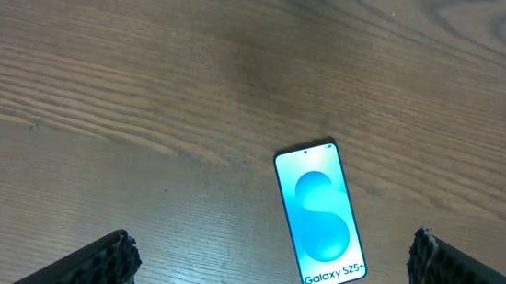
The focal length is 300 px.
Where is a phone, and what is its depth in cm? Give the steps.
Position in the image: (308, 168)
Edges: (288, 222), (352, 206)
Span in pixels = sqrt((352 - 288)**2 + (222 - 206)**2) = 66 px
Actual span ~ 7.4 cm
Depth = focal length * actual span / span in pixels = 300 * 7.4 / 66 = 33.6 cm
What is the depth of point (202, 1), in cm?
34.6
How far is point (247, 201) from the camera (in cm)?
33.4
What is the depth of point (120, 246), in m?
0.092
